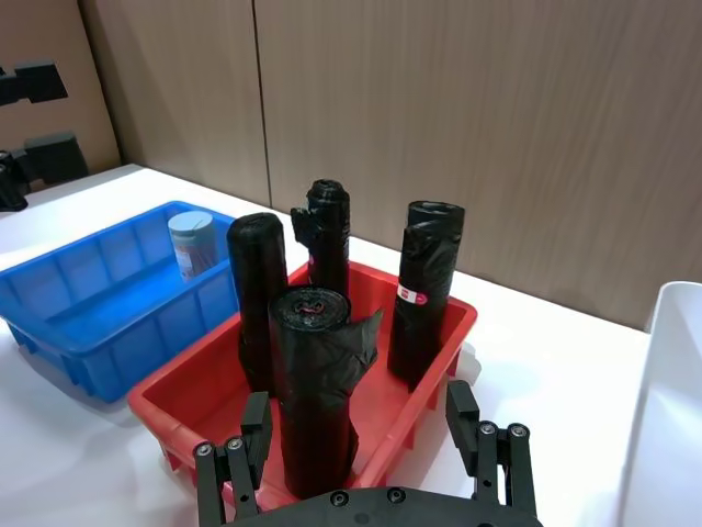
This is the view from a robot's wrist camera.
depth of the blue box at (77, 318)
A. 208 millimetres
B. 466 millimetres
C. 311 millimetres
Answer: B.
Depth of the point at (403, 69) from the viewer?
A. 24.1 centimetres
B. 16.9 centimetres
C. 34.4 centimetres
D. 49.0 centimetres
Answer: D.
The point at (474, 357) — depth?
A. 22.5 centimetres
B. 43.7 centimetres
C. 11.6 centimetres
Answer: B.
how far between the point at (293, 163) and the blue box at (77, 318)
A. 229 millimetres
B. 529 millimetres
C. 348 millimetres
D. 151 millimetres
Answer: C.
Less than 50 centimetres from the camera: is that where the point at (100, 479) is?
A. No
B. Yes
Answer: B.
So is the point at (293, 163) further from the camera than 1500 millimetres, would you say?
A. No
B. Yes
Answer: A.
